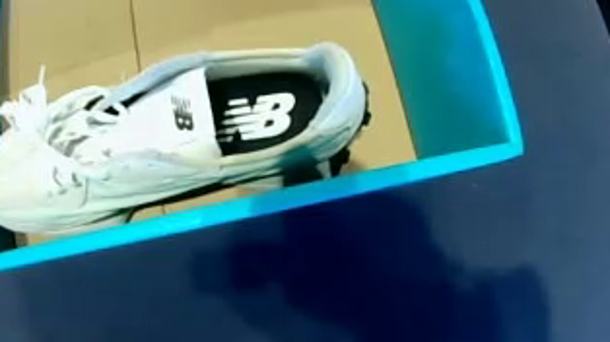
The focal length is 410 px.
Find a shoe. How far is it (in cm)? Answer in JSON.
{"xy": [204, 123], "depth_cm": 21.4}
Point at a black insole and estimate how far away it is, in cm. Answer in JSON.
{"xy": [261, 109], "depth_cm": 27.4}
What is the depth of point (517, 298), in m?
0.33
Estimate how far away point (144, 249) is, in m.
0.32
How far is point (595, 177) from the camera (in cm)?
32.8
